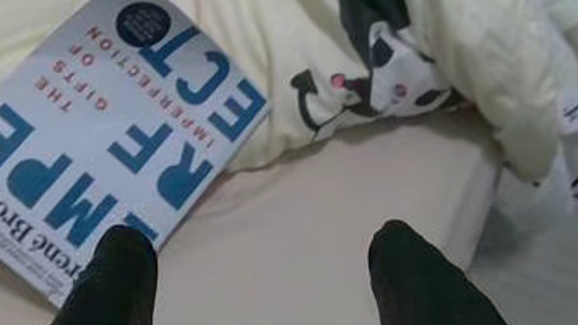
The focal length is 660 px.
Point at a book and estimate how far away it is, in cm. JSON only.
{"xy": [116, 134], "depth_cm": 41.6}
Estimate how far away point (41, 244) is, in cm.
39.4
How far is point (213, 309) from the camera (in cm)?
41.3
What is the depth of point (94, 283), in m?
0.086
